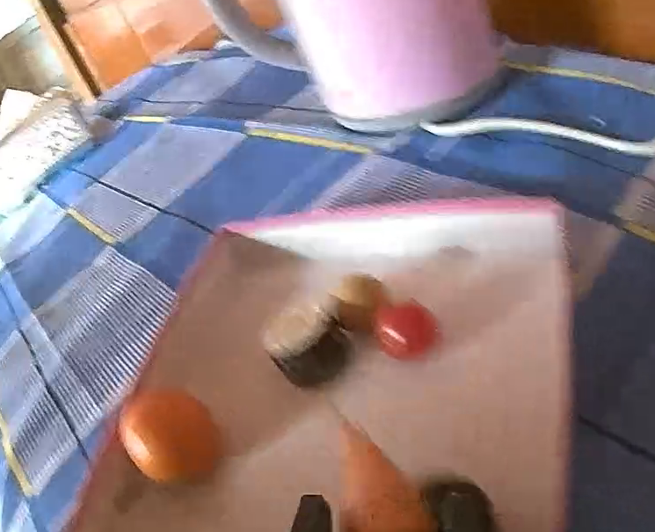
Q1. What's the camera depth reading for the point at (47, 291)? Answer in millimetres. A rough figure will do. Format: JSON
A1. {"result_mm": 413}

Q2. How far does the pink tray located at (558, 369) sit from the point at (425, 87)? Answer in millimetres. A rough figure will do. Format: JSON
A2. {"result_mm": 242}

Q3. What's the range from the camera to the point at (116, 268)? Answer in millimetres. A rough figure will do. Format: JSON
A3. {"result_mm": 389}

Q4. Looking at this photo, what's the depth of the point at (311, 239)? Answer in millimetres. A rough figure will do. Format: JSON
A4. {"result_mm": 285}

